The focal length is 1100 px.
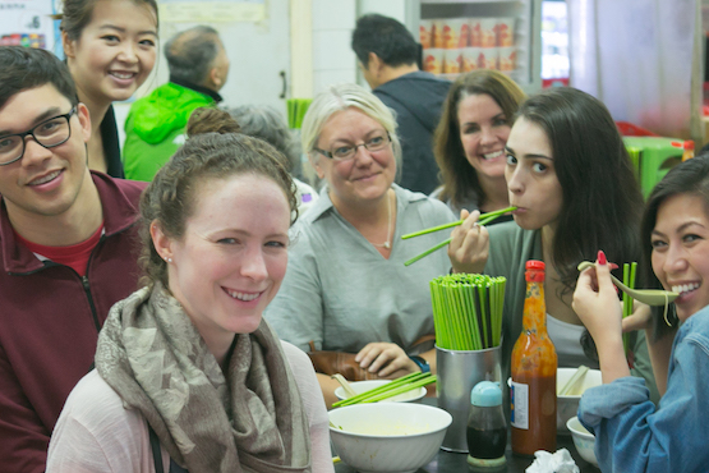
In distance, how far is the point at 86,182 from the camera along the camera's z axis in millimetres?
2133

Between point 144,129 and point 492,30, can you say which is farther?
point 492,30

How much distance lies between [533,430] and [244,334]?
0.69m

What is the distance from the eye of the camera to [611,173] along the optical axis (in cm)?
261

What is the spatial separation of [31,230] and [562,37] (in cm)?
584

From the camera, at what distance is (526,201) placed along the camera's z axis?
260cm

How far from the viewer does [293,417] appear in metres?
1.70

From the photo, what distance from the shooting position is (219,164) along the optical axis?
5.39 ft

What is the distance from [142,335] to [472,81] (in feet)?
6.80

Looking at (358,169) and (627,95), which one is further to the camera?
(627,95)

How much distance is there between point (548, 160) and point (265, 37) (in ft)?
13.1

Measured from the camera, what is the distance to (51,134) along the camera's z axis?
2039mm

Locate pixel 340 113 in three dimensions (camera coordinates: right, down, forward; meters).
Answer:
(-0.04, -0.32, 2.84)

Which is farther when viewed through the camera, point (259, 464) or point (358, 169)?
point (358, 169)

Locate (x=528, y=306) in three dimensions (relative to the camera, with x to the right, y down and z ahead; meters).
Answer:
(0.33, 0.13, 2.08)

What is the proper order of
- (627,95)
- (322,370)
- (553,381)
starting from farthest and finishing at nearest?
(627,95), (322,370), (553,381)

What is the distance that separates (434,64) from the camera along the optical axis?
681cm

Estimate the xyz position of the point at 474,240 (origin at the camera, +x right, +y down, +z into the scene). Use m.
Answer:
(0.29, 0.01, 2.60)

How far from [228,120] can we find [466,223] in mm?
1000

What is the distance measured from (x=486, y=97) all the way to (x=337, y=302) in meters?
0.96

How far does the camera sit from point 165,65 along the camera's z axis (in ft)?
20.1

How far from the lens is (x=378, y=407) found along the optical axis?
220cm

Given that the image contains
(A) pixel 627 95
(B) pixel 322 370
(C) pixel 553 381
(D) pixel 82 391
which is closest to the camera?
(D) pixel 82 391
